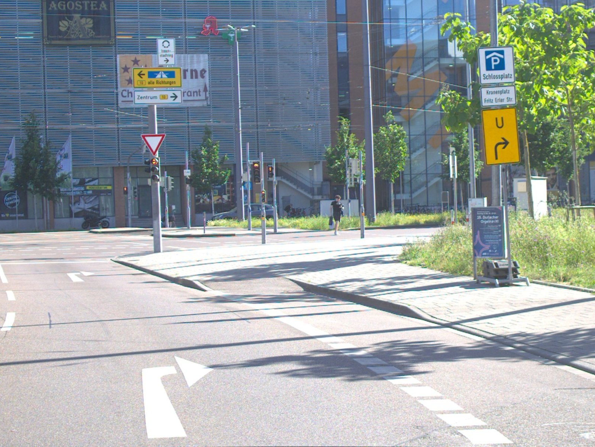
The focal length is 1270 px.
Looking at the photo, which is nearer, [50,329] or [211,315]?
[50,329]

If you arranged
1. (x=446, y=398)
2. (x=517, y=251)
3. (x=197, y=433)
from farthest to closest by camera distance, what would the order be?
(x=517, y=251) > (x=446, y=398) > (x=197, y=433)

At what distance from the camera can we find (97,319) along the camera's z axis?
17750 millimetres

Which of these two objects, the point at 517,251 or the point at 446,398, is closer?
the point at 446,398

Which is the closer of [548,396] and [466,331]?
[548,396]

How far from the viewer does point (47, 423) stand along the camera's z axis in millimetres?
9077

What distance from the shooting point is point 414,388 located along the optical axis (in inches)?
419

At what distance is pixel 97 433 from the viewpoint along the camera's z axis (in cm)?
876

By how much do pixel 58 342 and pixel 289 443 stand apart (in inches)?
276

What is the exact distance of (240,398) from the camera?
10194mm

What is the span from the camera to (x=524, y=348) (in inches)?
527

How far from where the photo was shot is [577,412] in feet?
30.6

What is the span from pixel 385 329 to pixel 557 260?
8214 millimetres

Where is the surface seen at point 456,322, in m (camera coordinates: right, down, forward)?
(2.06, 1.27, 16.48)

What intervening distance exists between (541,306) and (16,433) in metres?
10.3

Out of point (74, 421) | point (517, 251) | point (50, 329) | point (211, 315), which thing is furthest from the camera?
point (517, 251)

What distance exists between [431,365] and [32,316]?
312 inches

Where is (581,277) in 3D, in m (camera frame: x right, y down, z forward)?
(4.60, 0.86, 20.58)

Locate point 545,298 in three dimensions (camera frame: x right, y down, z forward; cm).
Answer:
(359, 107, 1841)

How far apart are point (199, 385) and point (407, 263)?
55.4 feet

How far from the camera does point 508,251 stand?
21.8 metres

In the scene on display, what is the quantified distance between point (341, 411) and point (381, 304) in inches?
404

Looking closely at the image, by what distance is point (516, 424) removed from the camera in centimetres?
868
